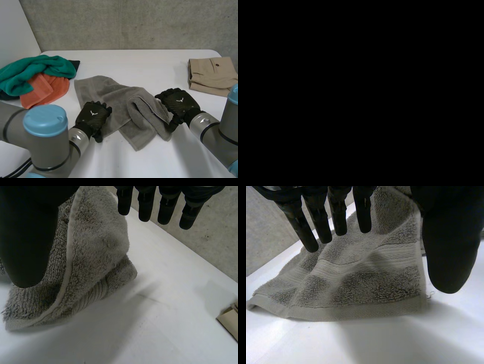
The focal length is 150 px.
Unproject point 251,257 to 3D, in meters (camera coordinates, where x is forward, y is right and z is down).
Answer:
(0.582, -0.457, -0.076)

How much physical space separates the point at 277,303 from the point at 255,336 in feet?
0.176

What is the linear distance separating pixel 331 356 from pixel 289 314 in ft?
0.335

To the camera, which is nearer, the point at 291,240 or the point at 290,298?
the point at 290,298

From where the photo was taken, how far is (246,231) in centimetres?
55.4

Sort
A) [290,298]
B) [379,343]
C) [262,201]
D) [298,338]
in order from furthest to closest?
[262,201]
[290,298]
[298,338]
[379,343]

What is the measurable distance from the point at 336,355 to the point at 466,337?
13.0 cm

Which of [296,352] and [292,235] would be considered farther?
[292,235]

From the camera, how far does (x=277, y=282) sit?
0.271m

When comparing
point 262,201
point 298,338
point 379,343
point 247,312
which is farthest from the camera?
point 262,201

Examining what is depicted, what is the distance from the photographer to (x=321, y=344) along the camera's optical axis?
0.170m

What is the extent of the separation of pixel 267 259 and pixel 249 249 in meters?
0.070

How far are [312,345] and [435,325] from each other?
142 mm

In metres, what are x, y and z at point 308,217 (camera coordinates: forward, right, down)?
(0.672, -0.264, -0.271)

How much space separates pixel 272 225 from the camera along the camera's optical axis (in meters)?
0.599

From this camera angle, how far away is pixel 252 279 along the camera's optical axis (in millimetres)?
503

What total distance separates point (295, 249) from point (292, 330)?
427 mm

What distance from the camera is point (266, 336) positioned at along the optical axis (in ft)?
0.685

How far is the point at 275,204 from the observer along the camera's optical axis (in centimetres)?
58.9

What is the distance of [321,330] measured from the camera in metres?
0.184

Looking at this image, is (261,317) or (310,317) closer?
(310,317)

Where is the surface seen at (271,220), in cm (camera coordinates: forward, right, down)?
(59.2, -38.6, -22.8)

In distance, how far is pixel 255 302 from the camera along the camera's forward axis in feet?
0.786
